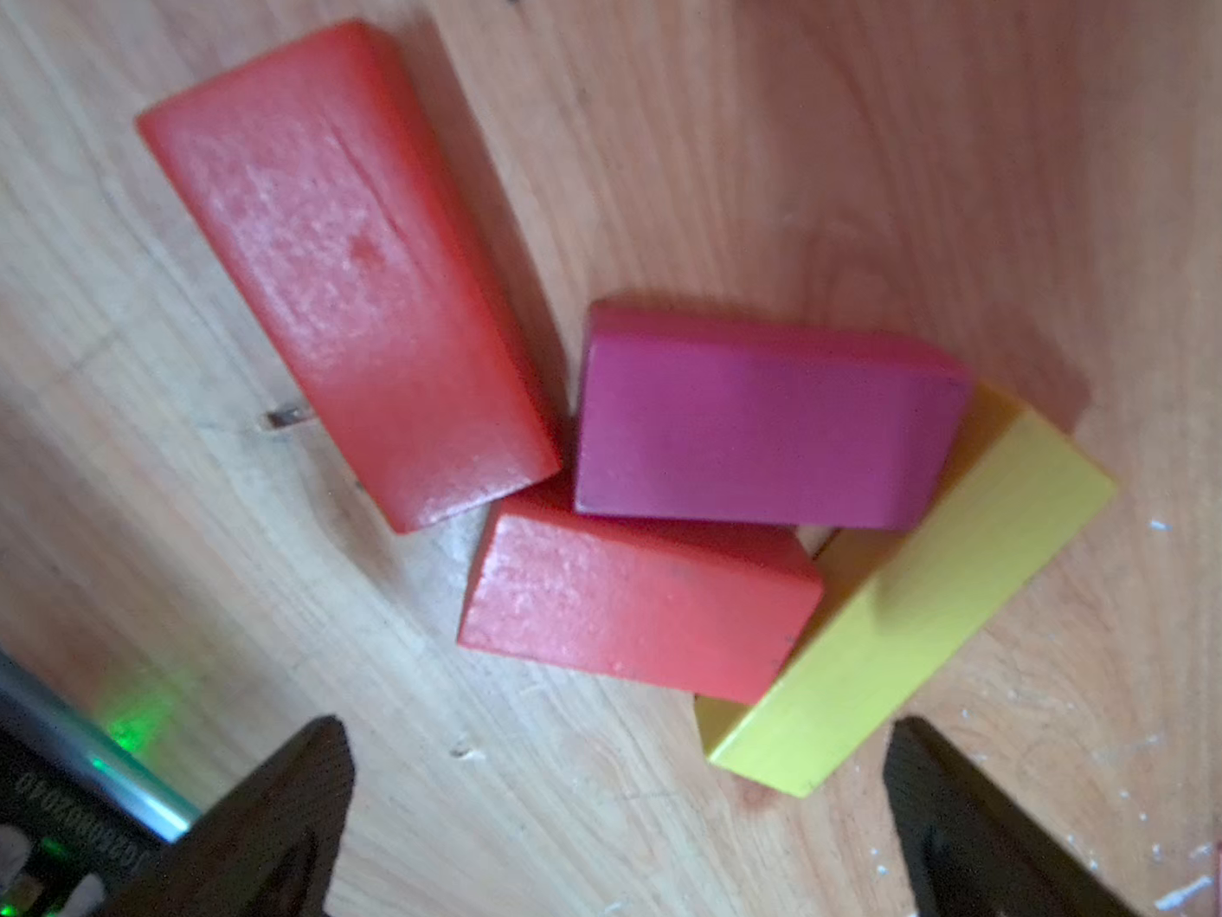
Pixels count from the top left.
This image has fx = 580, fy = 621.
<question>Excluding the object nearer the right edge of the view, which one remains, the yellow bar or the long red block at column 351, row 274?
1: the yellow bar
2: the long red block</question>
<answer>2</answer>
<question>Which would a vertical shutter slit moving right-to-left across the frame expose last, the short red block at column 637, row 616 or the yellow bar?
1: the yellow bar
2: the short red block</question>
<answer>2</answer>
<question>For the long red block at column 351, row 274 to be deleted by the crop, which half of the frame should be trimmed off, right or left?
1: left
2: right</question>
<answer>1</answer>
